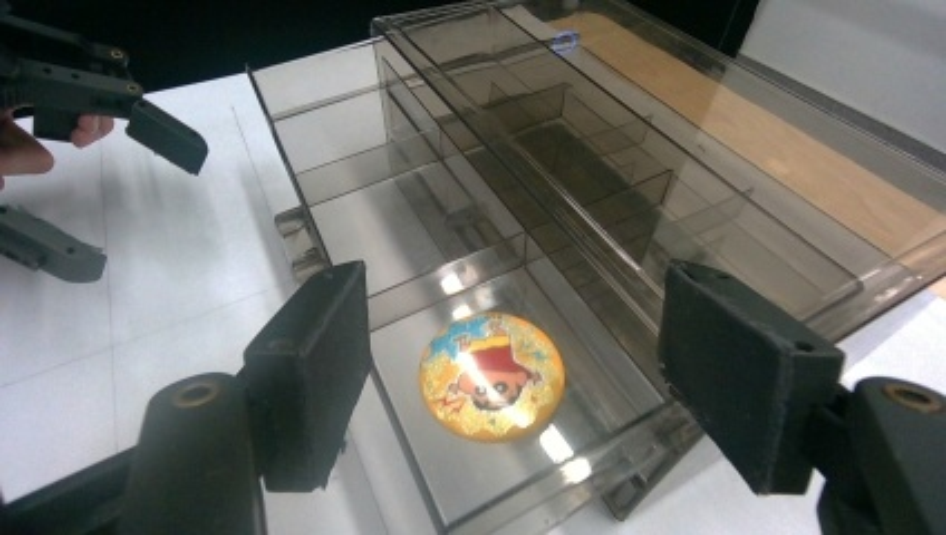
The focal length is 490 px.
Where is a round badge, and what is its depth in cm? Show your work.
Location: (491, 362)
Opposite edges: (420, 376), (563, 376)
Size in the image = 563 - 420 = 143 px
True size: about 4.2 cm
Distance = focal length * true size / size in the image = 490 * 4.2 / 143 = 14.4 cm
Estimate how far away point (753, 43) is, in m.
1.439
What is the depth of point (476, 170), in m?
0.187
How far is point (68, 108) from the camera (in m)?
0.233
